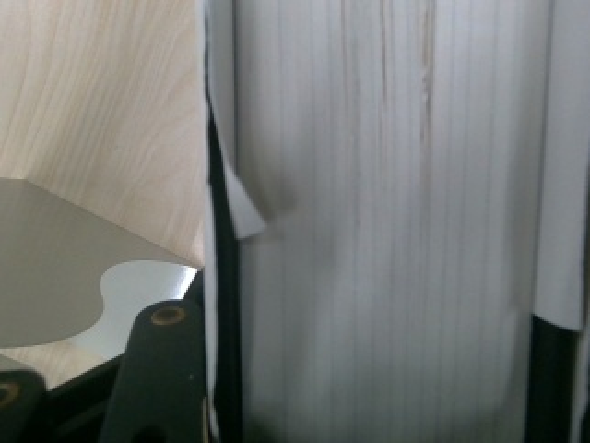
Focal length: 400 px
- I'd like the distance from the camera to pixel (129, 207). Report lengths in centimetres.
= 26.3
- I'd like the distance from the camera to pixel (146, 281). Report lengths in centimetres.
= 26.4
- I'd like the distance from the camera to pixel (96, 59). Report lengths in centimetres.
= 25.9
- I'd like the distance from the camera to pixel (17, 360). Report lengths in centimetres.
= 27.3
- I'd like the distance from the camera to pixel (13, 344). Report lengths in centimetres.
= 11.3
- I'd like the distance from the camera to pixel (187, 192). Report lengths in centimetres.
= 26.0
